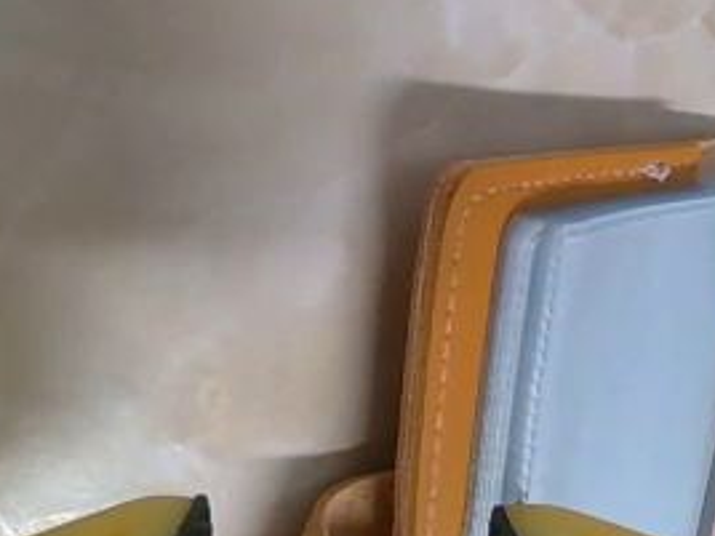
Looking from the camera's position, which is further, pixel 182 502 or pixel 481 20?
pixel 481 20

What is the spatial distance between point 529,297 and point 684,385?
0.045 meters

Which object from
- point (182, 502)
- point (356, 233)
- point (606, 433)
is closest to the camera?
point (182, 502)

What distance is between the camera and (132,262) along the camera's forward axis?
0.340ft

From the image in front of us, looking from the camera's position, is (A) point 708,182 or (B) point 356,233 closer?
(B) point 356,233

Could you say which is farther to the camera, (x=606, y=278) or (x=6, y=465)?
(x=606, y=278)

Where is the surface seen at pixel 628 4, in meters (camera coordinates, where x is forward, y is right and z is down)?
(0.144, 0.038, -0.037)

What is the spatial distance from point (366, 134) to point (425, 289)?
1.9 cm

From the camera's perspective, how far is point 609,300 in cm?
13.9

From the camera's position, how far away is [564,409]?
0.138 metres

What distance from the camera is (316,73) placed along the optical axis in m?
0.111

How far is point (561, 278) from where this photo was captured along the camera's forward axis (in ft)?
0.426

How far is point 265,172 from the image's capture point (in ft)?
0.364

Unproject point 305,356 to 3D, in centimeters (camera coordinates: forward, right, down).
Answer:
(12.3, -0.6, 1.0)

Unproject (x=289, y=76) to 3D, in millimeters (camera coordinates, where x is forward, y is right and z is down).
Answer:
(109, -7, -20)

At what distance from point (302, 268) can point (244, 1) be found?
31 millimetres

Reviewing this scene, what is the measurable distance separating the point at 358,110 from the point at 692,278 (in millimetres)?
63

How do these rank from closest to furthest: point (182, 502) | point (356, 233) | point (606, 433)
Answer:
point (182, 502) → point (356, 233) → point (606, 433)

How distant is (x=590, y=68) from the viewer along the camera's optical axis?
0.143 meters

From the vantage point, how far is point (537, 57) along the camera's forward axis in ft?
0.441

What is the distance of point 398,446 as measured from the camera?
14.0 cm

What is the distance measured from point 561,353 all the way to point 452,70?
3.8cm
